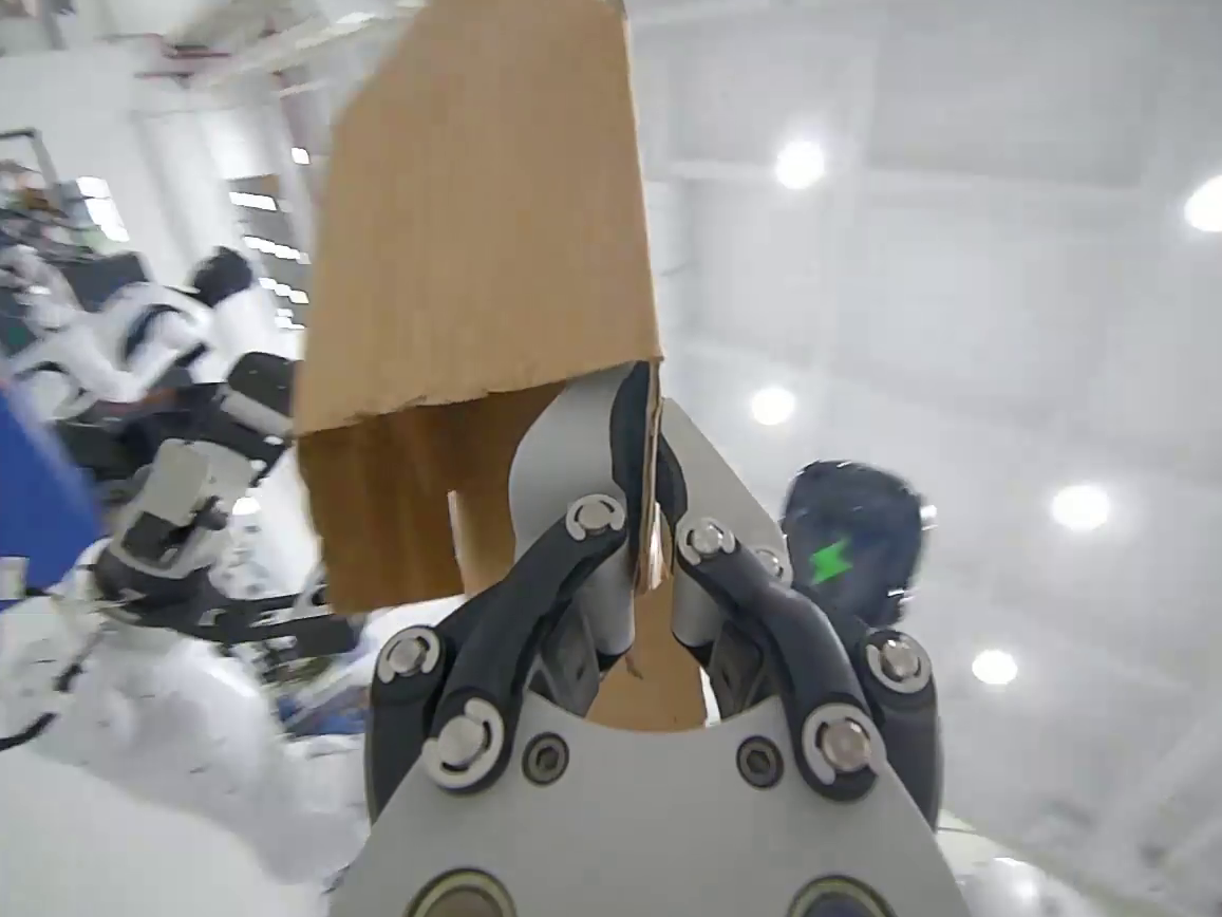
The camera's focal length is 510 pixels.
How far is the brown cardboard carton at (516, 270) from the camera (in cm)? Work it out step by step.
True size ≈ 7.9 cm
Edge pixels: (311, 291), (647, 257)
Size in pixels = √((647 − 311)² + (291 − 257)²) = 338 px
Depth = focal length × true size ÷ size in pixels = 510 × 7.9 ÷ 338 = 11.9 cm
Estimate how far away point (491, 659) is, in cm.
6.6
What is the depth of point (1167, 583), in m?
3.937
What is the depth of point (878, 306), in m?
4.625
